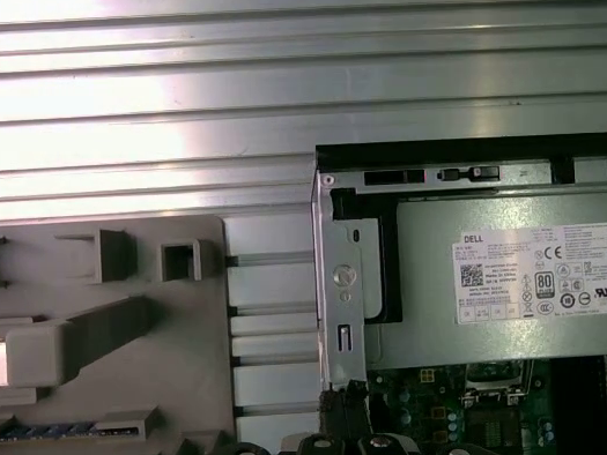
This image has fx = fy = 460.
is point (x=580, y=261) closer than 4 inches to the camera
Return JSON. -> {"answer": false}
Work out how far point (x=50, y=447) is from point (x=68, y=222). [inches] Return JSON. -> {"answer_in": 7}
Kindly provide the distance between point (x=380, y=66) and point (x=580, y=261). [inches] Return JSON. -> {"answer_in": 9}
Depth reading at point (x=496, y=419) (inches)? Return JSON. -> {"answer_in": 14}
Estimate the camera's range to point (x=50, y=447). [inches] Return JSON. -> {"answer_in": 14}
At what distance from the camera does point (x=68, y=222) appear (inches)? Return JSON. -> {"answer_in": 14}
